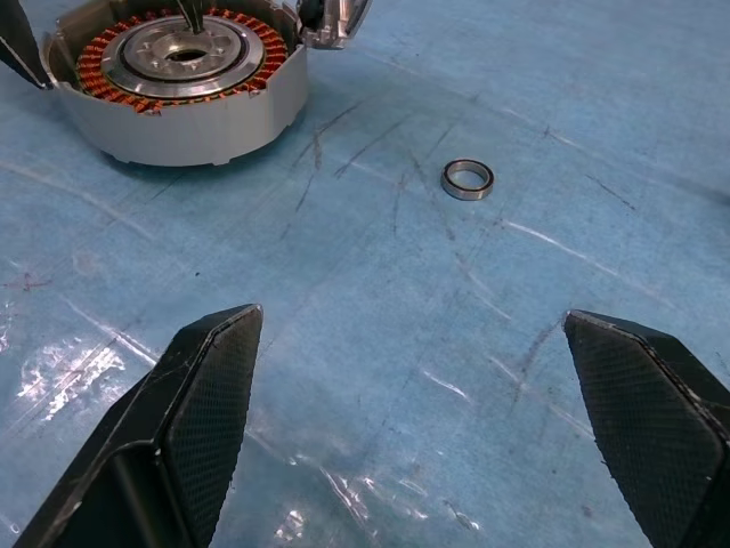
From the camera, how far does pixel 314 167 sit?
0.18m

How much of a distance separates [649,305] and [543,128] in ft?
0.30

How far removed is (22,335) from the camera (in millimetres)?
130

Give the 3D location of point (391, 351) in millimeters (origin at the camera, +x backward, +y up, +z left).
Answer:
(-130, -22, -9)

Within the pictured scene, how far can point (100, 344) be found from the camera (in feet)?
0.42

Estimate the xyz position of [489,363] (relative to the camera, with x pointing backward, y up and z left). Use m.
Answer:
(-0.129, -0.026, -0.037)

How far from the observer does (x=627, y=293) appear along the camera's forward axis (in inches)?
5.73

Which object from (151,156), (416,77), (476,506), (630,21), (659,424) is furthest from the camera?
(630,21)

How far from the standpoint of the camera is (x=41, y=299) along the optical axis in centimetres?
13.7

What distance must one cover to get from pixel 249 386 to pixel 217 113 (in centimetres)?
10.3

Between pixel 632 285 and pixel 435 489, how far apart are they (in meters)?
0.10

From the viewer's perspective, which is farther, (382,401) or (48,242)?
(48,242)

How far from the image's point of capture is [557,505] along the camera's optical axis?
10.7cm

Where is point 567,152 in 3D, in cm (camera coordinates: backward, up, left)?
(-18.6, 5.1, -8.6)

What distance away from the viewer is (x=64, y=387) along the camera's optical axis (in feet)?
0.40

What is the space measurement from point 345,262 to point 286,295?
2.2 centimetres

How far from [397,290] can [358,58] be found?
141 mm

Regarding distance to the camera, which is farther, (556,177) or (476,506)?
(556,177)

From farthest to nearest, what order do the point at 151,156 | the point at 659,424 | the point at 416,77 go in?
1. the point at 416,77
2. the point at 151,156
3. the point at 659,424

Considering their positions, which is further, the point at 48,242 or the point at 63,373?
the point at 48,242

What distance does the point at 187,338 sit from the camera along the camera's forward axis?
7.6 centimetres

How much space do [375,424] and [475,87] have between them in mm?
166

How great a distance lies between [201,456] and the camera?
0.222 ft
